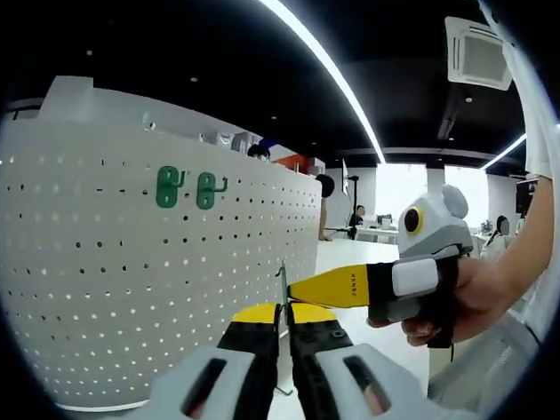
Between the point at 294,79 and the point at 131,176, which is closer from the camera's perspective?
the point at 131,176

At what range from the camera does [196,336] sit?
0.200 m

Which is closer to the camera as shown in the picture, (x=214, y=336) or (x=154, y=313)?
(x=154, y=313)

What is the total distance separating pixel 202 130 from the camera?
101.04 inches

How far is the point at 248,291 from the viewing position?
28.4 cm

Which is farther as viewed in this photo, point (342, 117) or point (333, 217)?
point (333, 217)

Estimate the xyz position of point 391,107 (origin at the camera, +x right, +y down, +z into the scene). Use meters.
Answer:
(2.003, -1.855, 2.583)

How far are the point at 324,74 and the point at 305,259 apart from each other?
262.8 cm

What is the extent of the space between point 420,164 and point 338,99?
3517 mm

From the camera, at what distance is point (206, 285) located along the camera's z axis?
0.723 feet

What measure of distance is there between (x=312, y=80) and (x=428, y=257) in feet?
9.399

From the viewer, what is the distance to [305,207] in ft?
1.353

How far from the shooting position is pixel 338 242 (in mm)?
1709

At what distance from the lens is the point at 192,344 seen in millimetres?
193

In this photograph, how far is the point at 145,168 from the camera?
152mm

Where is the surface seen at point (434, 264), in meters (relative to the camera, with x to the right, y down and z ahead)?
(0.098, 0.034, 0.086)

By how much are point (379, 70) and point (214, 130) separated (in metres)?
2.684

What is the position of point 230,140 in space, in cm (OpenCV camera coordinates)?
(-74.0, -104.3, 262.8)

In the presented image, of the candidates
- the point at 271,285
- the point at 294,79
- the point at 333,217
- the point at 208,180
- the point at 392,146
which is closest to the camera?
the point at 208,180

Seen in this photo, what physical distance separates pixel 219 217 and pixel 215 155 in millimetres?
80

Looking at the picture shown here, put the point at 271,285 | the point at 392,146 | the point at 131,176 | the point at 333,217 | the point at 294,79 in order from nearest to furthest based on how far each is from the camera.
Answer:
the point at 131,176 → the point at 271,285 → the point at 294,79 → the point at 392,146 → the point at 333,217

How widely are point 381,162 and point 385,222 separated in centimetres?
222.5

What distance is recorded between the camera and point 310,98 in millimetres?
2656
